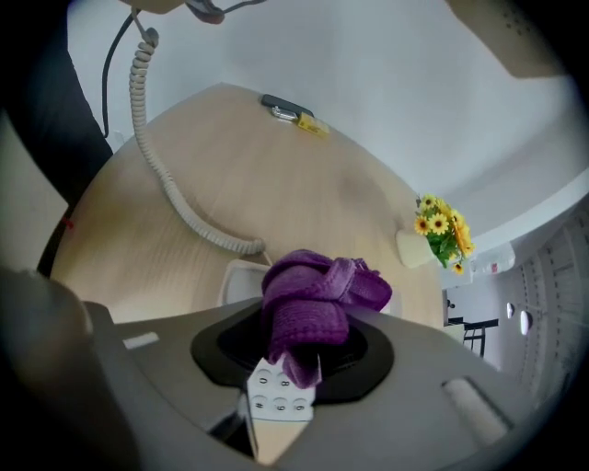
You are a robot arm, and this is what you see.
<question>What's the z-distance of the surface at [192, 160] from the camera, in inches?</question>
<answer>7.0 in</answer>
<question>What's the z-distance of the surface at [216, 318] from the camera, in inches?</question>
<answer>2.5 in</answer>
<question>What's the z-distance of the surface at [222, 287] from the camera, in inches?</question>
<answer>5.6 in</answer>
